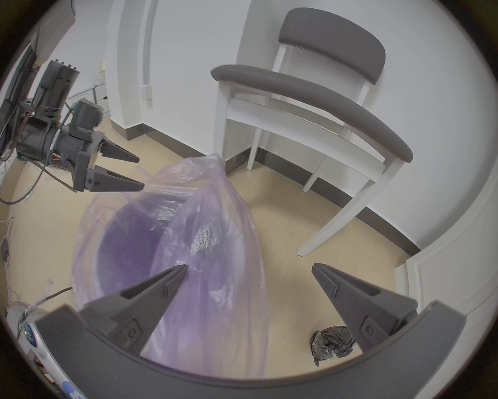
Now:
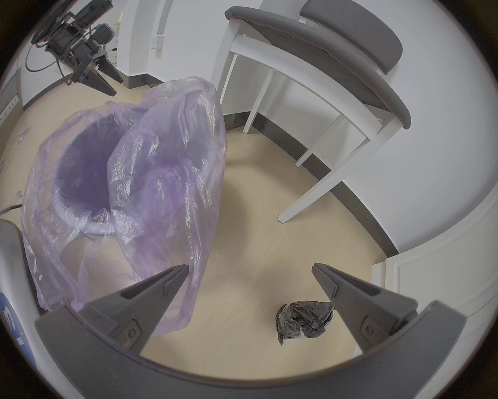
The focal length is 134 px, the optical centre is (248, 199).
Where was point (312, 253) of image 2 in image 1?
hidden
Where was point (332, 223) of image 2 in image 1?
[349, 240]
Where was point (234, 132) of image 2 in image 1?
[238, 172]
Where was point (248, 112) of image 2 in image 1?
[249, 149]
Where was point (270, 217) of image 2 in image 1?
[290, 253]
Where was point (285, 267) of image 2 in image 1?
[311, 298]
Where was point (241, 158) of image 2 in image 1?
[251, 199]
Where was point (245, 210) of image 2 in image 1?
[266, 252]
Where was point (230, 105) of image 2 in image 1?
[231, 149]
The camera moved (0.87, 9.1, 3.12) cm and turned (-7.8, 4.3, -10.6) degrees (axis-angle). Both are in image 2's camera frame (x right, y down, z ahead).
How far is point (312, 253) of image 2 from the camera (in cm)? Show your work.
Same point in image 1: hidden, so can't triangulate
Depth ≈ 43.5 cm
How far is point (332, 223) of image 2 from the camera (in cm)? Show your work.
Same point in image 1: (349, 240)
Lens distortion: too large to triangulate
Depth ≈ 56.1 cm
